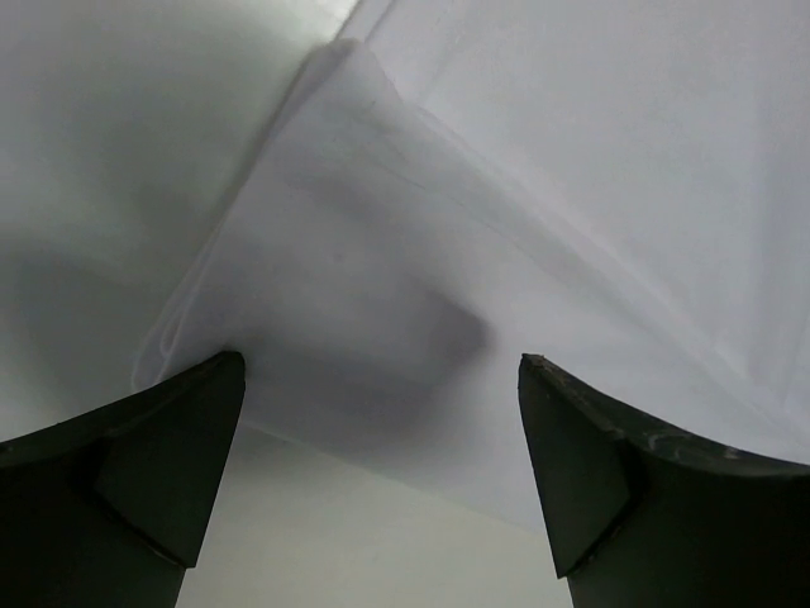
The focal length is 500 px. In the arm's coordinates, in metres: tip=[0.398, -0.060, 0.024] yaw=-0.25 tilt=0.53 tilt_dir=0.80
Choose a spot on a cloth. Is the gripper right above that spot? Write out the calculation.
Cloth: pixel (381, 271)
Spot straight below the gripper: (368, 346)
Error right in the image ≈ 0.004 m
Error up in the image ≈ 0.025 m
Image right, in the arm's axes = (cos(yaw), sin(yaw)) = (cos(-0.25), sin(-0.25)) = (0.969, -0.247)
Image up, in the arm's axes = (-sin(yaw), cos(yaw)) = (0.247, 0.969)
Move = error right × image right + error up × image up = 0.004 × (0.969, -0.247) + 0.025 × (0.247, 0.969) = (0.010, 0.023) m
Target = tip + move = (0.398, -0.060) + (0.010, 0.023) = (0.408, -0.037) m
Distance to move = √(0.010² + 0.023²) = 0.025 m
Lined up (within 0.02 m)? 0.025 ≥ 0.02, so no
